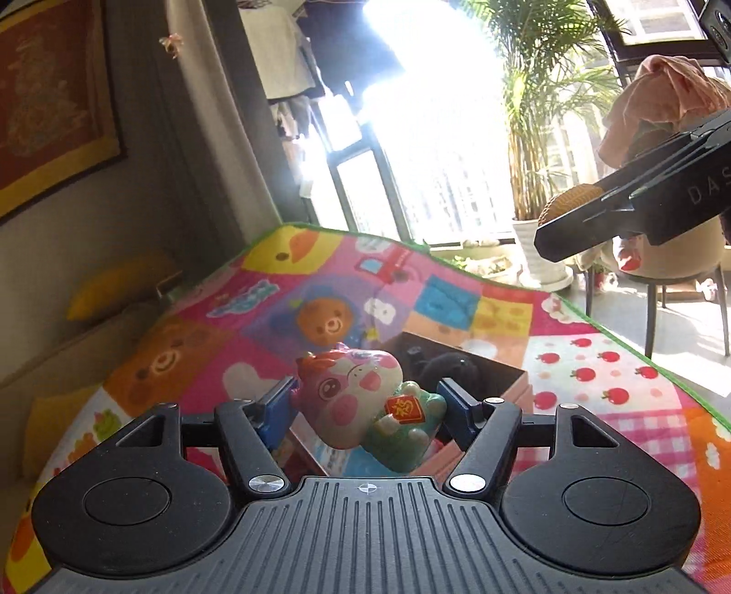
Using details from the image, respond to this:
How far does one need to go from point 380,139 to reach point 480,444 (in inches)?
113.08

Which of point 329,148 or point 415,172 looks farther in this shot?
point 329,148

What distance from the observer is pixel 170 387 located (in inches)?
15.67

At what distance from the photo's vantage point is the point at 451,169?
7.500 ft

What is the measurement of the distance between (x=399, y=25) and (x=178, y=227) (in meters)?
1.88

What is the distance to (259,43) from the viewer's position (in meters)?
1.40

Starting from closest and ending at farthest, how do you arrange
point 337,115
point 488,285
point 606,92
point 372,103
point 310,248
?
point 488,285 → point 310,248 → point 606,92 → point 372,103 → point 337,115

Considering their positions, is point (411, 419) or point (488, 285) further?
point (488, 285)

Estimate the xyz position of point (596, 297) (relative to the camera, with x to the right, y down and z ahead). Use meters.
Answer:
(1.172, -0.024, 1.466)

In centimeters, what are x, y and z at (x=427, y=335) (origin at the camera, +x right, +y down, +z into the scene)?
(9.6, 5.3, 53.4)

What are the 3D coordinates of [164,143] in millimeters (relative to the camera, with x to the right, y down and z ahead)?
(-651, -510, 874)

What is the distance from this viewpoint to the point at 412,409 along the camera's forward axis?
0.13 metres

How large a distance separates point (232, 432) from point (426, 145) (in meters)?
2.58

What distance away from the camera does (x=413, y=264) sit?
0.62 m

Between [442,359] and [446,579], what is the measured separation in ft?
1.01

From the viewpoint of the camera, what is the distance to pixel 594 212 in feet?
0.37

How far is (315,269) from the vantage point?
2.088 ft

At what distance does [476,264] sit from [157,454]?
2.21m

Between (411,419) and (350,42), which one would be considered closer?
(411,419)

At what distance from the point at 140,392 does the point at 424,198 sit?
2.56 metres

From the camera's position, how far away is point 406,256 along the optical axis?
636 millimetres

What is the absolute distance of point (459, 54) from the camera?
1589 mm

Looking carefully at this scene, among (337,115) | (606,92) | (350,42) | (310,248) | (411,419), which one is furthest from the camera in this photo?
(337,115)
